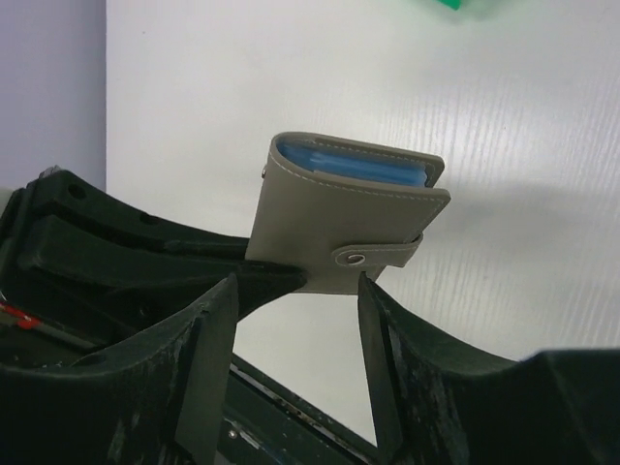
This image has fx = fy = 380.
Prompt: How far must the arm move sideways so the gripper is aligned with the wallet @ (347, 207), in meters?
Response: 0.020m to the right

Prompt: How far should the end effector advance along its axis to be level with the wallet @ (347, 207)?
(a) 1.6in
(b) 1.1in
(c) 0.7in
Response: (b) 1.1in

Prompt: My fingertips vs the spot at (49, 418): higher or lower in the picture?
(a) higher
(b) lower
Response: (a) higher

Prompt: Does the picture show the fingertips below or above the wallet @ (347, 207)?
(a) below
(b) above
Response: (a) below

